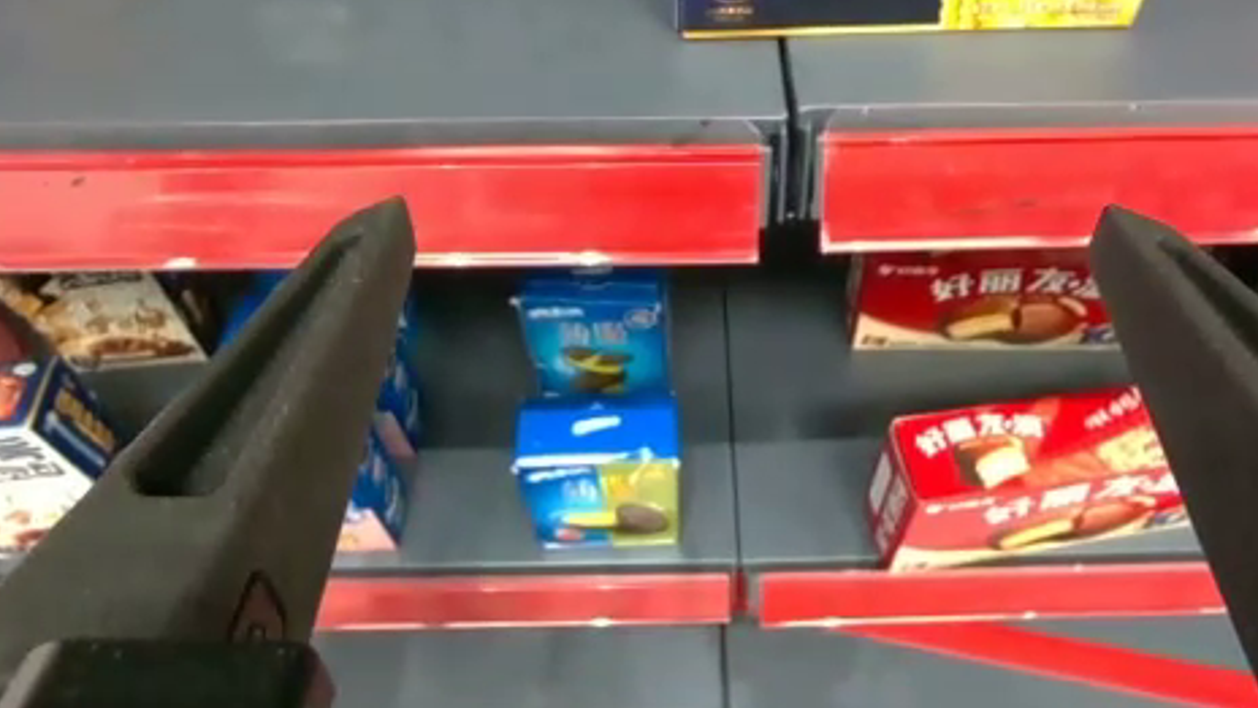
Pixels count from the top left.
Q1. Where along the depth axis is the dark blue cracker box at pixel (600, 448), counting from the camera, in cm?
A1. I'd say 51.9cm.

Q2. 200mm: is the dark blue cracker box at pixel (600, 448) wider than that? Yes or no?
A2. no

